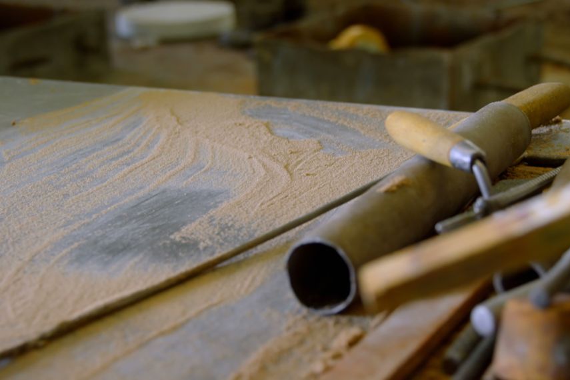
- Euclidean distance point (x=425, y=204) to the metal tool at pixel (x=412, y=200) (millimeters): 19
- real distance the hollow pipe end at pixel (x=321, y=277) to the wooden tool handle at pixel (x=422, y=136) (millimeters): 191
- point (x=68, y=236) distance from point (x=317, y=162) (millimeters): 326
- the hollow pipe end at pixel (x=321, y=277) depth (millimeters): 1114
